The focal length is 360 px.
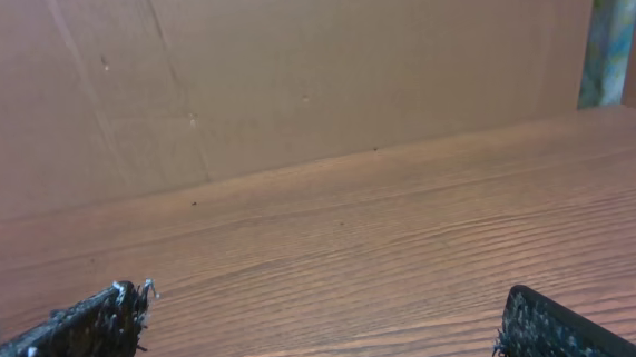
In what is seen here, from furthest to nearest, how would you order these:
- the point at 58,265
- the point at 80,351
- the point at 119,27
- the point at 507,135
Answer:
the point at 507,135, the point at 119,27, the point at 58,265, the point at 80,351

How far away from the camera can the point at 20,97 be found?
57.7cm

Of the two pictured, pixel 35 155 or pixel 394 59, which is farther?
pixel 35 155

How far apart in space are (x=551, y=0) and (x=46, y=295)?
32.01 inches

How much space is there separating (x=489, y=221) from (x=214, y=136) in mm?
444

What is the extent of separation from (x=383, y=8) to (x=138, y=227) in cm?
49.7

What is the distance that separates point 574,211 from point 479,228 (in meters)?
0.105

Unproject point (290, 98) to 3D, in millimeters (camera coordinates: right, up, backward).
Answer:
(-45, 132, -595)

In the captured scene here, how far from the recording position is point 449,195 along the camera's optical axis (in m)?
0.461

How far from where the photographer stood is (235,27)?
545 mm

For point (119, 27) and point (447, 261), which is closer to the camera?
point (447, 261)

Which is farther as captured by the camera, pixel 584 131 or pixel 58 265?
pixel 584 131

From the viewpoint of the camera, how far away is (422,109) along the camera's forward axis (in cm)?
61.1

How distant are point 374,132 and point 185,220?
1.107ft

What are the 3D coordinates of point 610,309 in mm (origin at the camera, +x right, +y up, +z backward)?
(229, -103, -275)

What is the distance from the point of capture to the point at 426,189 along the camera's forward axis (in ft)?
1.586

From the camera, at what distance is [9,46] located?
544 mm

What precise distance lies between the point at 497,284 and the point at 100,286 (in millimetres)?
435

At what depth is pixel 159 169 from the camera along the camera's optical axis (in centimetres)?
63.9

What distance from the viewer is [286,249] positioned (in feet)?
1.408

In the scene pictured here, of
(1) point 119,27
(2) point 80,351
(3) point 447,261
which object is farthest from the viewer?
(1) point 119,27

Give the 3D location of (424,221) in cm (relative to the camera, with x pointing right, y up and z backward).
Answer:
(12.6, -5.1, -42.2)

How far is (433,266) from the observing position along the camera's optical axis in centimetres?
35.7
